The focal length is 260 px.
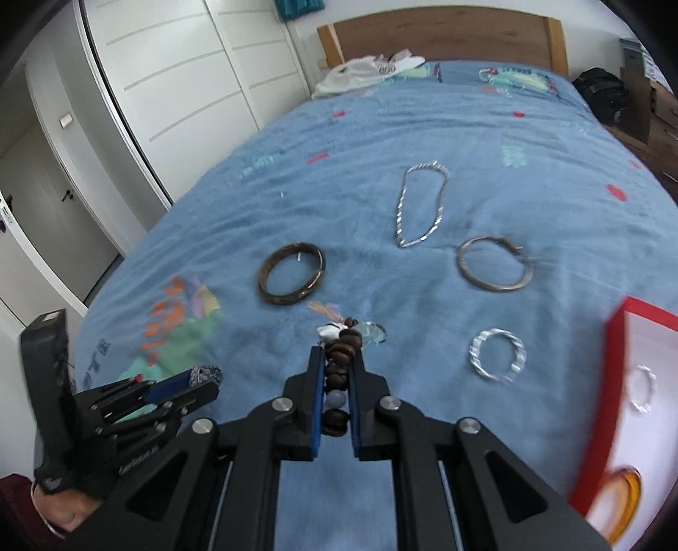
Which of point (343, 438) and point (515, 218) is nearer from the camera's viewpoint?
point (343, 438)

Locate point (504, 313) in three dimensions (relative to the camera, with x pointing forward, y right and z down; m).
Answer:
(0.167, 0.129, 0.022)

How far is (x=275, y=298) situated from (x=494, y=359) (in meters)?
0.195

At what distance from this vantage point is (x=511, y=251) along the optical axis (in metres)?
0.201

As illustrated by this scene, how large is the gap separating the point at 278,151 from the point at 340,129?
6.30 inches

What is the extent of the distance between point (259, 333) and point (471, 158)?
1.232 ft

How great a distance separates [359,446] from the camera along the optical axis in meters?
0.066

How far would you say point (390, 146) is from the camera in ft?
1.344

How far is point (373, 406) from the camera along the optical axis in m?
0.079

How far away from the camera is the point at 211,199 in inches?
19.61

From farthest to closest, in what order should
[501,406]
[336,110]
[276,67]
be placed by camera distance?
[276,67], [336,110], [501,406]

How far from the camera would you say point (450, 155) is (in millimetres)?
340

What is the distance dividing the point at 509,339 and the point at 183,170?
4.225ft

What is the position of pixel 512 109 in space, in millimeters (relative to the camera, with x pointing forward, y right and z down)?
(471, 495, -490)

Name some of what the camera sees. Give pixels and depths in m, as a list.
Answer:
- bedspread (339, 178): 0.367 m

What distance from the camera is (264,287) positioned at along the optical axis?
0.853ft

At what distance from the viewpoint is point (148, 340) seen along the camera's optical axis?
0.276 metres

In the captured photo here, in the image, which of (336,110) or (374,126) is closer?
(374,126)
